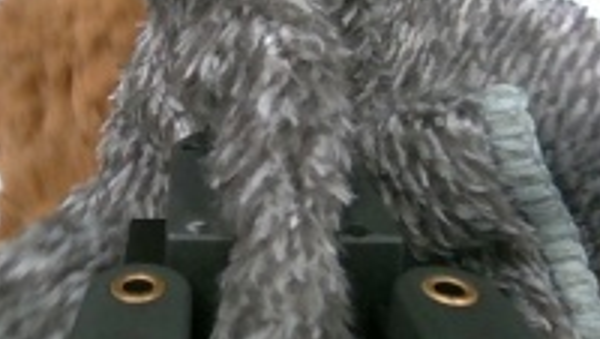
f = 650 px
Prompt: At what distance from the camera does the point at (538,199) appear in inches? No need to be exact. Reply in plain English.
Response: 4 in, roughly.

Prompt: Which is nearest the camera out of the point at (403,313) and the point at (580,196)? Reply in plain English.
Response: Closer: the point at (403,313)

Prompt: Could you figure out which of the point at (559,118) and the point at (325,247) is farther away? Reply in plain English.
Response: The point at (559,118) lies farther out.

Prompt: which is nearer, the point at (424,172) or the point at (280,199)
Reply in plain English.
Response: It looks like the point at (280,199) is nearer.

